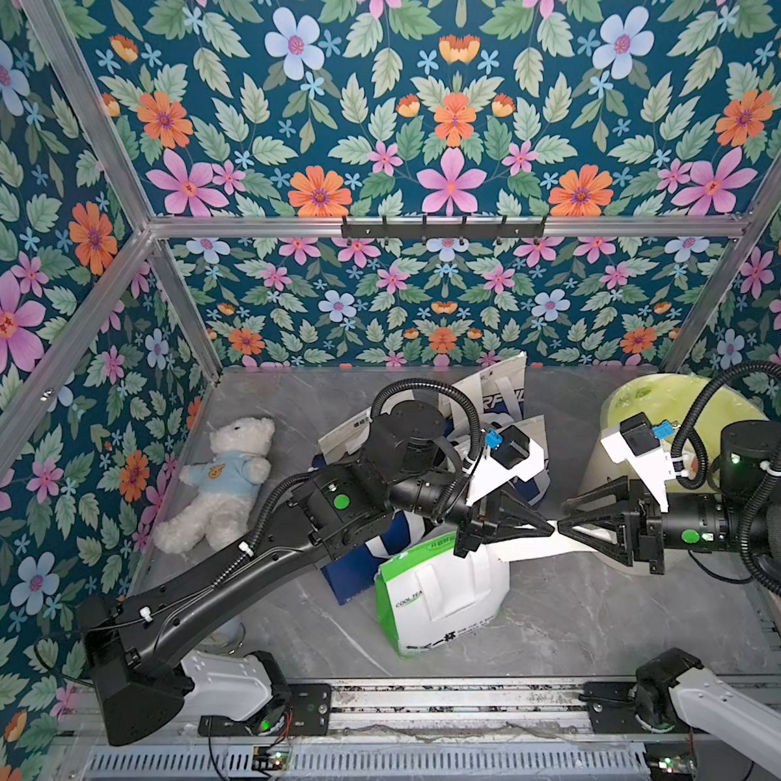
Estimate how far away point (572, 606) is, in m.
0.863
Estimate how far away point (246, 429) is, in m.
0.984
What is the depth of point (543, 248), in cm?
101.1
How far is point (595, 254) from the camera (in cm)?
101.8
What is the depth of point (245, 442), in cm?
97.0
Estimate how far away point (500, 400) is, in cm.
94.6
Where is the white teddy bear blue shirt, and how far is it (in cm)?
(215, 509), 91.5 cm
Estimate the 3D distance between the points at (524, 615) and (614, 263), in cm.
75.2
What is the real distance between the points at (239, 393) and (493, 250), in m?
0.692
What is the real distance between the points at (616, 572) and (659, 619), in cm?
10.1
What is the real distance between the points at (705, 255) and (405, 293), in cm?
64.8
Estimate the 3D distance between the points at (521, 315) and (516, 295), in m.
0.063
